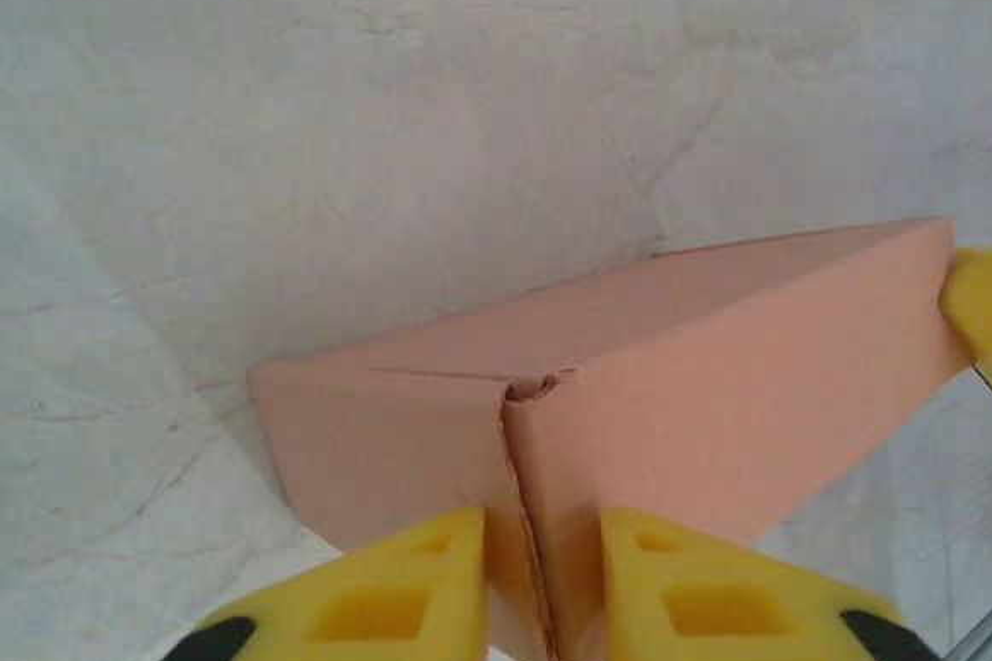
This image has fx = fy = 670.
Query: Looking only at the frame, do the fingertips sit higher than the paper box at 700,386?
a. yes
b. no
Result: b.
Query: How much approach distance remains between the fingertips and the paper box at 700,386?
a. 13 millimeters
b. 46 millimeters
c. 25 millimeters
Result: c.
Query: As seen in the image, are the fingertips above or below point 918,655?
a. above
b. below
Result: a.
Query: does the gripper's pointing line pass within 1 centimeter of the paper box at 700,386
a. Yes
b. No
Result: b.
